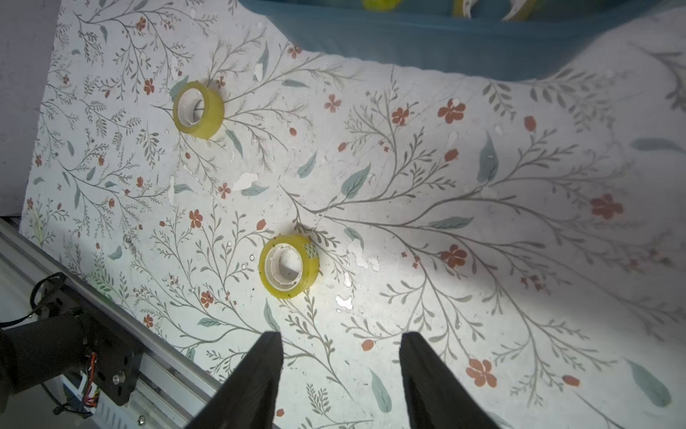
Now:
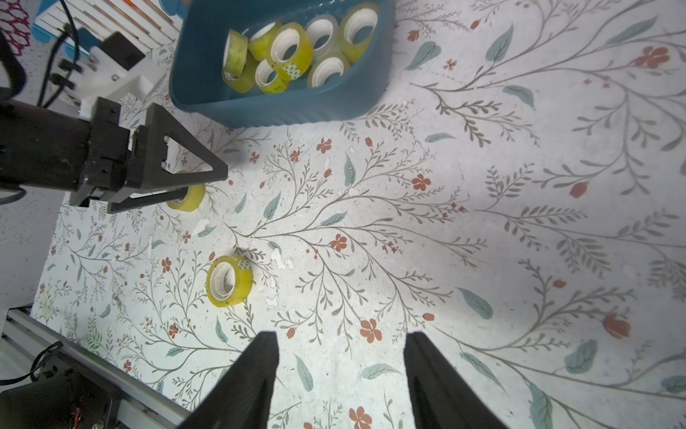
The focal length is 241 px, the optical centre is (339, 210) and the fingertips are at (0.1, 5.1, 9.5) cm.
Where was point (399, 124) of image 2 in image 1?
[590, 108]
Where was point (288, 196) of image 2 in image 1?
[383, 174]
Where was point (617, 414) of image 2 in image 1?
out of view
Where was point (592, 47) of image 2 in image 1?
out of view
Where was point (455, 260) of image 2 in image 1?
[633, 325]
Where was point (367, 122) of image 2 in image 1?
[535, 91]
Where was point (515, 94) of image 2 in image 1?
out of view
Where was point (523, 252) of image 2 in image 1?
out of view
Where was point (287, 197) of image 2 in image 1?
[381, 175]
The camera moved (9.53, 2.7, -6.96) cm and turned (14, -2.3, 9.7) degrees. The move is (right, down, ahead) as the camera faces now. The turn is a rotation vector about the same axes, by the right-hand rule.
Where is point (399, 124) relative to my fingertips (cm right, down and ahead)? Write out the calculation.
Same point in image 1: (590, 108)
Lens distortion: small
Without the rotation = (590, 108) rotated by (-14, 2.3, -9.7) degrees = (572, 131)
Disparity in x = 572 - 399 = 173 px
Pixels from centre = 572 - 339 = 233 px
Depth = (focal length * move right - pixels from centre * move ahead) / disparity = (241 * 9.53 - 233 * (-6.96)) / 173 = (2296.73 - (-1621.68)) / 173 = 3918.41 / 173 = 22.6 cm
Right of the camera: about 5.6 cm
Down from the camera: about -7.5 cm
From the fingertips = (right, down, depth) - fingertips = (5.6, -7.5, 22.6) - (0.1, 5.1, 9.5) = (5.5, -12.6, 13.1) cm
Would closing now pinch that exact spot? no
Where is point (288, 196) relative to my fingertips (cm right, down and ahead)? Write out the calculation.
Same point in image 1: (383, 174)
Lens distortion: small
Without the rotation = (383, 174) rotated by (-14, 2.3, -9.7) degrees = (391, 225)
Disparity in x = 391 - 288 = 103 px
Pixels from centre = 391 - 339 = 52 px
Depth = (focal length * move right - pixels from centre * move ahead) / disparity = (241 * 9.53 - 52 * (-6.96)) / 103 = (2296.73 - (-361.92)) / 103 = 2658.65 / 103 = 25.8 cm
Right of the camera: about -5.5 cm
Down from the camera: about -1.3 cm
From the fingertips = (right, down, depth) - fingertips = (-5.5, -1.3, 25.8) - (0.1, 5.1, 9.5) = (-5.6, -6.4, 16.3) cm
Would closing now pinch that exact spot? no
